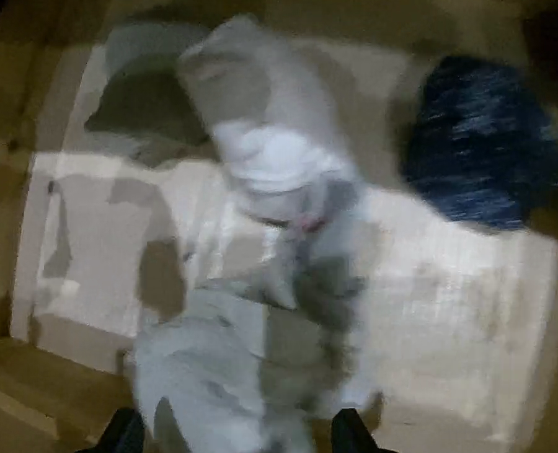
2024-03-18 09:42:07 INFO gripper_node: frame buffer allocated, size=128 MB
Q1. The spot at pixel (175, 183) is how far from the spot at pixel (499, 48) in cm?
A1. Roughly 21.9 cm in a straight line.

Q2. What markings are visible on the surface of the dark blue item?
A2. It has a mottled surface with lighter blue patches and flecks.

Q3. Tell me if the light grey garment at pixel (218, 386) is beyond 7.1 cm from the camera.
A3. yep

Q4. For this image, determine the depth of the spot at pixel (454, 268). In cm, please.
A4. I'd say 18.3 cm.

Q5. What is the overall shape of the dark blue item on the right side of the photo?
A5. It is a roughly rounded, compact bundle.

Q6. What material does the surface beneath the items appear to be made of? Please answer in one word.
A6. Wood

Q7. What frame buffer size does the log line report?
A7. The log line reports a frame buffer size of 128 MB.

